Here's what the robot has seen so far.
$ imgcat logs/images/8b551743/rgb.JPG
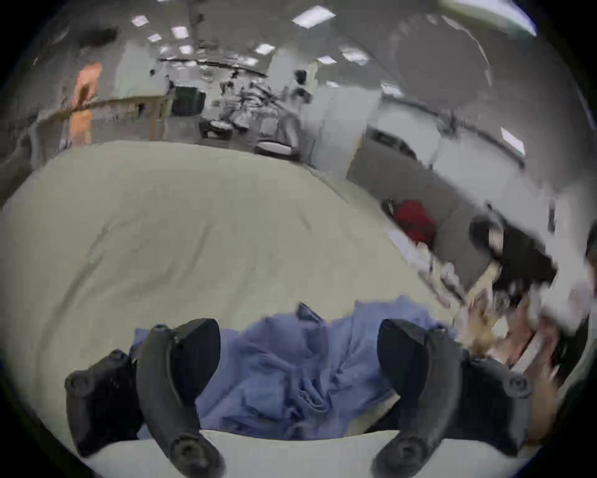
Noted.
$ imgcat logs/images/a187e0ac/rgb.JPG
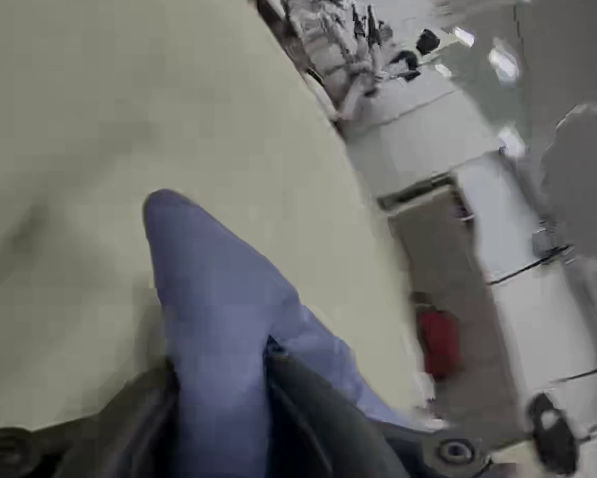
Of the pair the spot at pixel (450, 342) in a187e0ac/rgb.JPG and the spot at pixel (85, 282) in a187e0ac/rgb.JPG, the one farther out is the spot at pixel (450, 342) in a187e0ac/rgb.JPG.
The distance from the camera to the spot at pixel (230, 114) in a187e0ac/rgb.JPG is 34.2 centimeters.
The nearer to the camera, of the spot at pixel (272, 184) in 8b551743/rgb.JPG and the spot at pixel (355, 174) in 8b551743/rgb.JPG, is the spot at pixel (272, 184) in 8b551743/rgb.JPG.
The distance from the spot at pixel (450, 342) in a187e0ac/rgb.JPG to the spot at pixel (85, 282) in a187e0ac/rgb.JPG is 108.2 centimeters.
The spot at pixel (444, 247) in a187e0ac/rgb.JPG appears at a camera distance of 122.5 centimeters.
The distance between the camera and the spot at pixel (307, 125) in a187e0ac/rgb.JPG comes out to 73.4 centimeters.
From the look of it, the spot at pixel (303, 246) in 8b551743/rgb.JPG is 43.0 centimeters from the camera.
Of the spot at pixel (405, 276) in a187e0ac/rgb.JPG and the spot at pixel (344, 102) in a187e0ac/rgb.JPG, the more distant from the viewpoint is the spot at pixel (344, 102) in a187e0ac/rgb.JPG.
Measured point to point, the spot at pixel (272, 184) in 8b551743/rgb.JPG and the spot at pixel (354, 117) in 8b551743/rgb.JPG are 265.3 centimeters apart.
